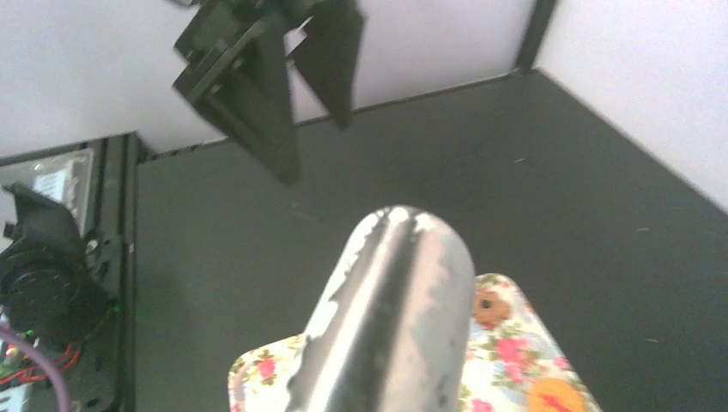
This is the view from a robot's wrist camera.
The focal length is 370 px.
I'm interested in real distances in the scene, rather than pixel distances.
Query: Distance between the point at column 275, row 343 and the point at column 696, row 60 please
Result: 24.7 in.
Query: Which has the larger depth value, the point at column 137, row 332 or the point at column 162, row 41?
Result: The point at column 162, row 41.
Query: For the log: distance between the point at column 137, row 332 and the point at column 162, row 41?
Result: 15.0 in.
Query: How much is the distance from the point at column 179, row 170 to the point at column 499, row 164?
Result: 17.9 in.
Query: Estimate how far from the lens the point at column 696, row 60 is.
Result: 19.0 in.
Query: Am I right that the point at column 179, row 170 is closer to the camera than the point at column 506, row 321, or not?
Result: No.
Query: Distance of the point at column 275, row 343 from the lens?
Result: 13.8 in.
